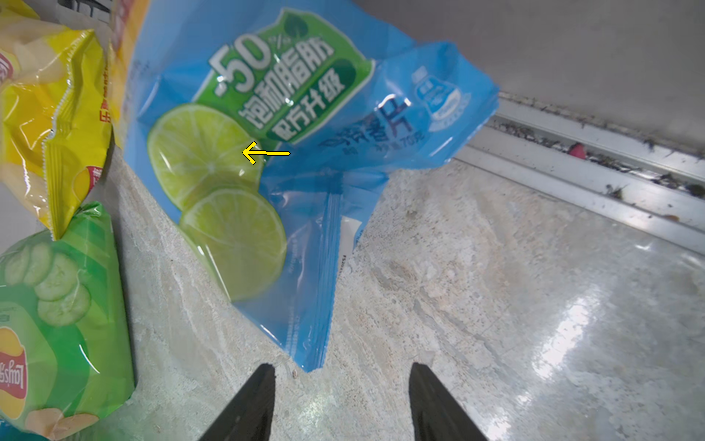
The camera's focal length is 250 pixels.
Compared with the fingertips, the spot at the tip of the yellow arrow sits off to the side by 3.7 cm to the left.
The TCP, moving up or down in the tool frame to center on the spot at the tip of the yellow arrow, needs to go 7.2 cm up.
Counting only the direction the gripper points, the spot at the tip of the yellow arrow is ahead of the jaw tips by 3.0 cm.
